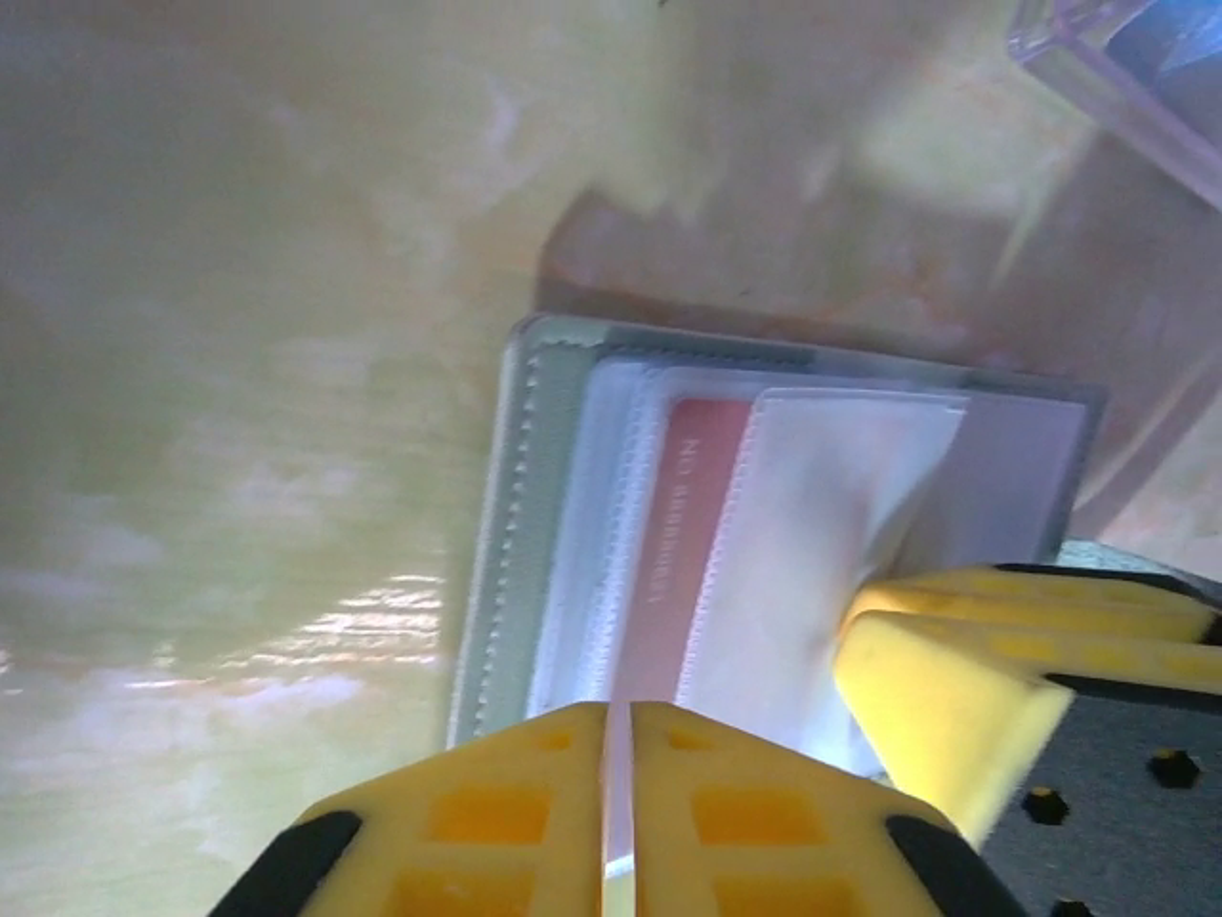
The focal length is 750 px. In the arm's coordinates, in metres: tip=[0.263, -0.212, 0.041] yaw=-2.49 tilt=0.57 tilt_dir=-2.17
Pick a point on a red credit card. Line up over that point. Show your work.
Red credit card: pixel (692, 535)
Where the gripper would land: (544, 613)
Offset right in the picture ≈ 0.025 m
Offset up in the picture ≈ 0.008 m
Picture right, in the arm's axes = (cos(yaw), sin(yaw)) = (cos(-2.49), sin(-2.49)) = (-0.795, -0.606)
Picture up, in the arm's axes = (-sin(yaw), cos(yaw)) = (0.606, -0.795)
Move = offset right × picture right + offset up × picture up = 0.025 × (-0.795, -0.606) + 0.008 × (0.606, -0.795) = (-0.015, -0.022) m
Target = tip + move = (0.263, -0.212) + (-0.015, -0.022) = (0.248, -0.234) m
Length of the move = √((-0.015)² + (-0.022)²) = 0.027 m
Lined up before the move (within 0.02 m)? 0.027 ≥ 0.02, so no
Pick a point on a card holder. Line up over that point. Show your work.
Card holder: pixel (501, 554)
Where the gripper would land: (544, 613)
Offset right in the picture ≈ -0.006 m
Offset up in the picture ≈ 0.009 m
Picture right, in the arm's axes = (cos(yaw), sin(yaw)) = (cos(-2.49), sin(-2.49)) = (-0.795, -0.606)
Picture up, in the arm's axes = (-sin(yaw), cos(yaw)) = (0.606, -0.795)
Move = offset right × picture right + offset up × picture up = -0.006 × (-0.795, -0.606) + 0.009 × (0.606, -0.795) = (0.010, -0.004) m
Target = tip + move = (0.263, -0.212) + (0.010, -0.004) = (0.273, -0.216) m
Length of the move = √(0.010² + (-0.004)²) = 0.011 m
Lined up before the move (within 0.02 m)? 0.011 < 0.02, so yes
